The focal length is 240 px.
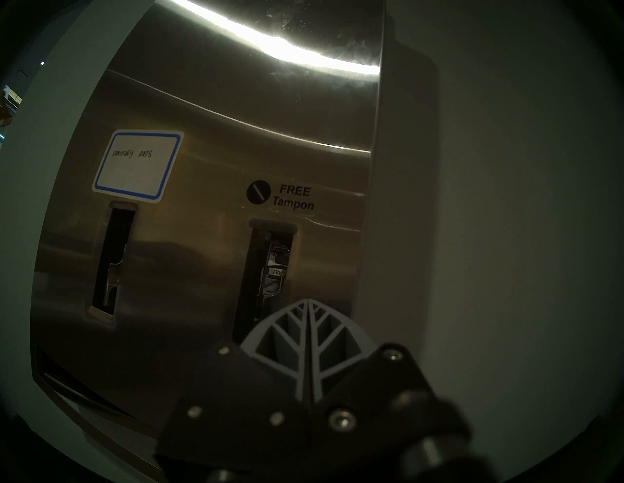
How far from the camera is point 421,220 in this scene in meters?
0.28

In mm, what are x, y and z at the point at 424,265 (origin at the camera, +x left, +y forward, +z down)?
(-135, 268, 31)

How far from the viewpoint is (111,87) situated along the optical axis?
194 millimetres

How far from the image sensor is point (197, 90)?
0.621 ft

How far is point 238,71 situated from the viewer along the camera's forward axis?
192 mm

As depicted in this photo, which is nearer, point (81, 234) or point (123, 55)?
point (81, 234)

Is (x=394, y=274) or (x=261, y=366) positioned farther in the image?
(x=394, y=274)

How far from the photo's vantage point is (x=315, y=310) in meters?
0.11

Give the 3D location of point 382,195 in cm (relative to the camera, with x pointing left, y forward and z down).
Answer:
(-8.9, 27.7, -5.2)

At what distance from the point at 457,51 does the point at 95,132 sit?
0.53 meters

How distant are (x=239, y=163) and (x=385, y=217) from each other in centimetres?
17.6

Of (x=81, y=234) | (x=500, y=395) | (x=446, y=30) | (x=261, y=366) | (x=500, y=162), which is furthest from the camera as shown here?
(x=446, y=30)

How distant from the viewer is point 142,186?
0.578 feet

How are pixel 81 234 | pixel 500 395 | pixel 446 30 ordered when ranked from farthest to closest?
pixel 446 30 > pixel 500 395 > pixel 81 234

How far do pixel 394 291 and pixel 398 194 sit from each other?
0.11 metres

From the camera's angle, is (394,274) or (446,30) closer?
(394,274)

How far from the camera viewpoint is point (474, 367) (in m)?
0.25

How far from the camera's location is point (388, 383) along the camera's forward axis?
58 mm

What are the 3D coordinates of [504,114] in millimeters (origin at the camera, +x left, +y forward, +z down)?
(-318, 319, -202)

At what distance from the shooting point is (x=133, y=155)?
180 millimetres

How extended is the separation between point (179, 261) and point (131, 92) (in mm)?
175

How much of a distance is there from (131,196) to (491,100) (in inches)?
19.60

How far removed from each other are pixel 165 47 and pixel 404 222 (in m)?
0.32
